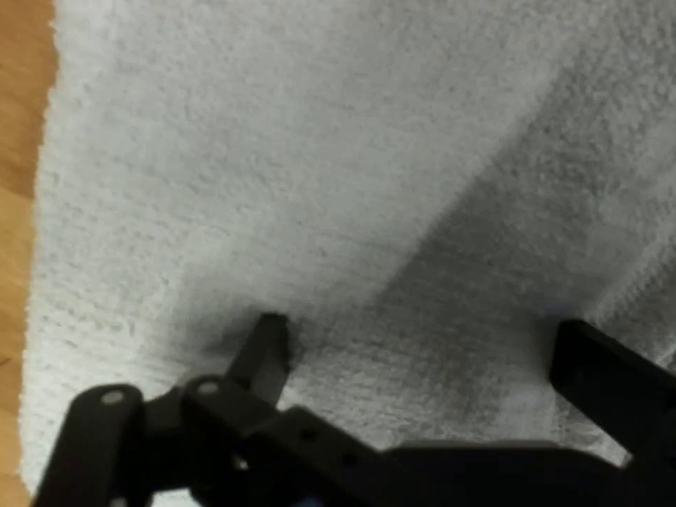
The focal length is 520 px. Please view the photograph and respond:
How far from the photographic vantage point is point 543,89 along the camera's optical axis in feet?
0.41

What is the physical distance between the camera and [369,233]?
0.14 metres

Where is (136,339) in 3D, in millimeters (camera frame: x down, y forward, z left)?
(26, 152, 60)

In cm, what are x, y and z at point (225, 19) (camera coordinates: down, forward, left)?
(-5.4, 11.9, 2.6)

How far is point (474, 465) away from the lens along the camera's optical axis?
0.299ft

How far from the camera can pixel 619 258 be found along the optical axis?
14.2 cm

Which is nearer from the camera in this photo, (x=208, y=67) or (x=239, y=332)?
(x=208, y=67)

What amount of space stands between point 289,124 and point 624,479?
3.93 inches

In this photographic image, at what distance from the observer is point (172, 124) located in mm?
128

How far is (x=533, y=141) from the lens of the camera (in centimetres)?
13.0

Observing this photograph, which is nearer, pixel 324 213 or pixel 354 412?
pixel 324 213

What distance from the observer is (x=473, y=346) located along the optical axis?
0.15m

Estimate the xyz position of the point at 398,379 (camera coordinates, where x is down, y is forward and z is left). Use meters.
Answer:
(0.038, 0.158, -0.018)

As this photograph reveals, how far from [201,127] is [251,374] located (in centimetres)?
6.2

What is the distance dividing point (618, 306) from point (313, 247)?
0.09 m

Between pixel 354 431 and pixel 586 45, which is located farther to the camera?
pixel 354 431

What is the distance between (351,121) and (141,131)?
5.3cm

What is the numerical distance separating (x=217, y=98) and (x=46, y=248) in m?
0.07

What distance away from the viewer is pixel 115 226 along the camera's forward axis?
0.14m

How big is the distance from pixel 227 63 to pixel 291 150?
0.083 feet

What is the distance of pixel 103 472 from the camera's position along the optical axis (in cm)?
8.5
